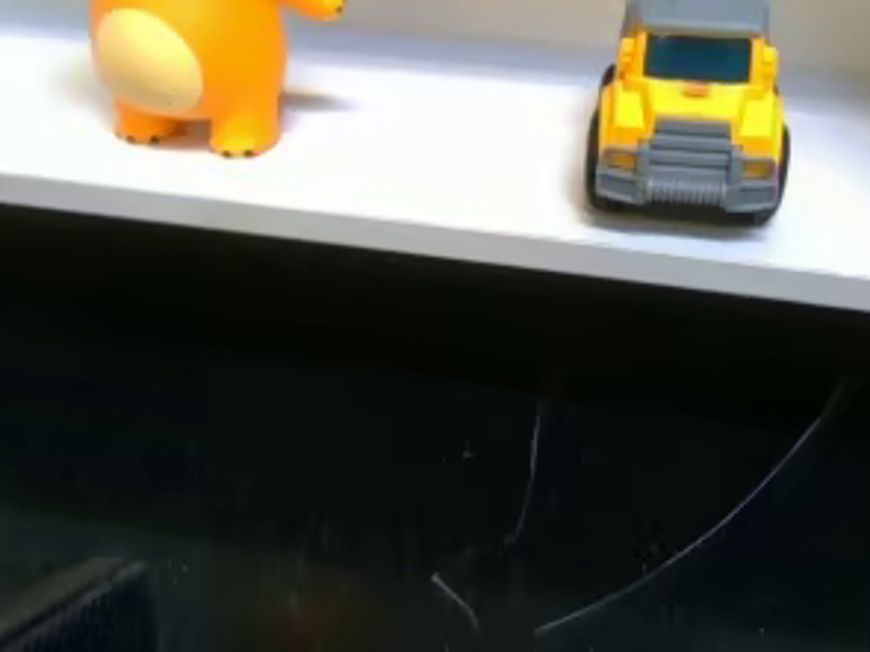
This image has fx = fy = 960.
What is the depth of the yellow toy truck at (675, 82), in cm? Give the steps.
Real span ≈ 5.2 cm
Edge pixels: (605, 77), (775, 91)
Apparent span = √((775 - 605)² + (91 - 77)²) = 171 px
Distance from the camera = focal length × real span / apparent span = 960 × 5.2 / 171 = 29.2 cm
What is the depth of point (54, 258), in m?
0.463
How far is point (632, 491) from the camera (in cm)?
33.9
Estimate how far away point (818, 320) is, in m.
0.432
